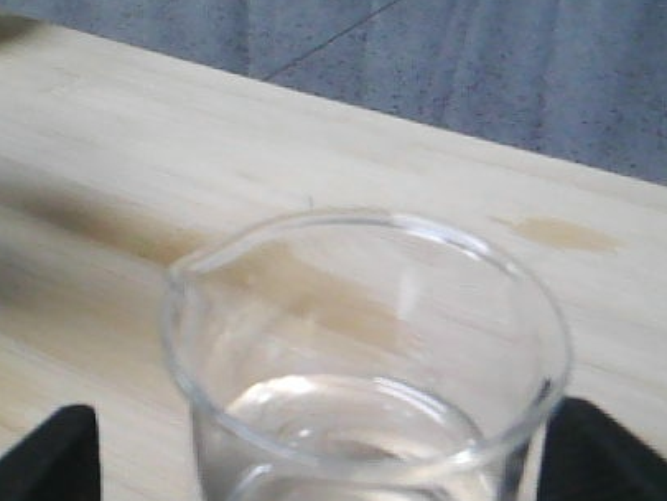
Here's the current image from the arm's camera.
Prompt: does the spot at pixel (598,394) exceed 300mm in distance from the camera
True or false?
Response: False

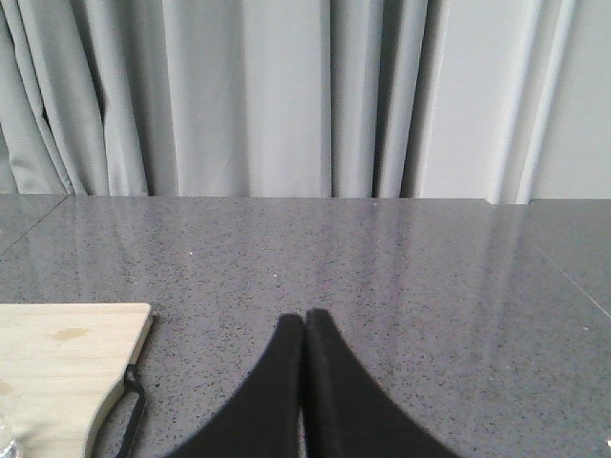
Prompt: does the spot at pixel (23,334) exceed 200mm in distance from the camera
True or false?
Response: True

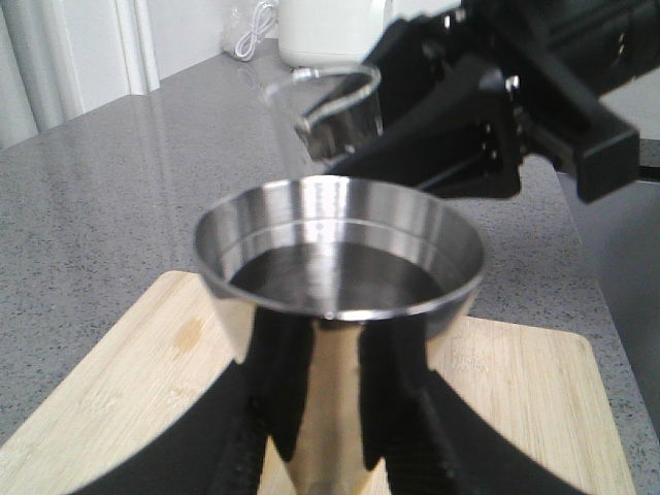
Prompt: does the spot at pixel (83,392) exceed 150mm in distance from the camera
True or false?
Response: True

